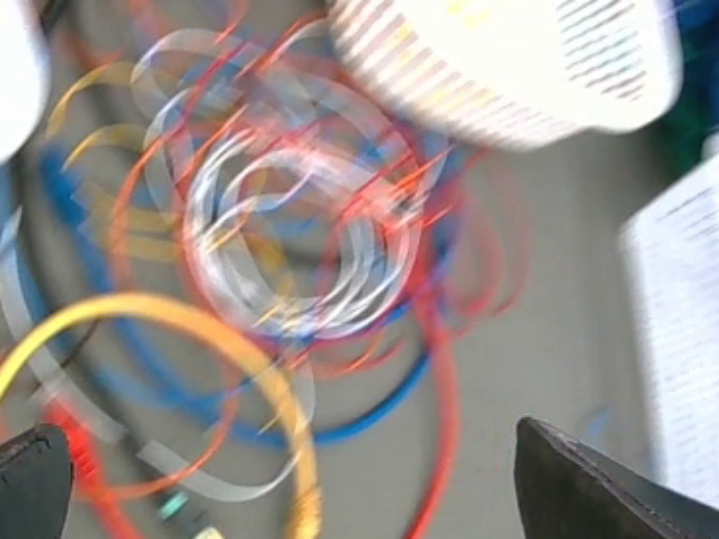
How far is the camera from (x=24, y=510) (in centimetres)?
11.6

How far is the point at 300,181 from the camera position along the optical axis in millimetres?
443

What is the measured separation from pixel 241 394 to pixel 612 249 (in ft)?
1.377

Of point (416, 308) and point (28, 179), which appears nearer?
point (28, 179)

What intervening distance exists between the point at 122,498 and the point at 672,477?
45.4cm

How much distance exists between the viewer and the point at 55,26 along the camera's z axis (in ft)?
1.227

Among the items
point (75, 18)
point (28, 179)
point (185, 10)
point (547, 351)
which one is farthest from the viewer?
point (547, 351)

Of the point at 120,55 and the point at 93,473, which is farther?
the point at 120,55

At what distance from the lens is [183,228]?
1.248 ft

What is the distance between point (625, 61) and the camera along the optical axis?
1.871ft

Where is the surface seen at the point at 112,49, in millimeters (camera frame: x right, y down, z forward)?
(-127, -112, 393)

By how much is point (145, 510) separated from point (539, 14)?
49.5 cm

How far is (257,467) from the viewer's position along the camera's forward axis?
0.375m

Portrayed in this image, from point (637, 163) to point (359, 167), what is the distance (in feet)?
1.279

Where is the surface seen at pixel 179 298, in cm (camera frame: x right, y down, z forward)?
(-8.9, 1.5, 37.2)

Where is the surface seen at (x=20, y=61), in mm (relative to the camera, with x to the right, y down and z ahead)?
(-108, -66, 242)

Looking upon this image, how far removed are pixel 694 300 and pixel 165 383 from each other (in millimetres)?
442

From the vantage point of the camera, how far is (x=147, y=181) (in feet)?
1.246

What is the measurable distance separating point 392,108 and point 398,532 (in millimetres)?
264

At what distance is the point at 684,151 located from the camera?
79.6cm

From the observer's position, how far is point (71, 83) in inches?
14.58

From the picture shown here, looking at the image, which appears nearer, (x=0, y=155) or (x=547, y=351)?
(x=0, y=155)

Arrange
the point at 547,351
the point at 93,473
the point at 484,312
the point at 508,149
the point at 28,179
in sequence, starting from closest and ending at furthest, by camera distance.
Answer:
1. the point at 93,473
2. the point at 28,179
3. the point at 484,312
4. the point at 547,351
5. the point at 508,149
